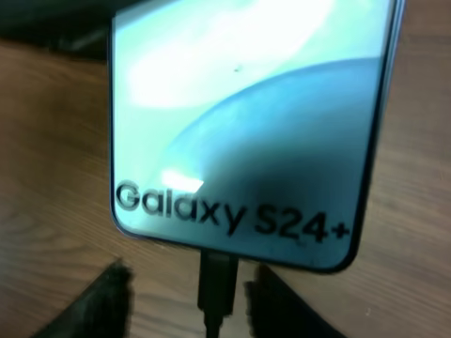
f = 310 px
the phone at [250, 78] L/R of the gripper:
right
gripper line to the phone, vertical (wrist cam) (mm; positive means down):
-60
lens-to-phone distance (mm):
72
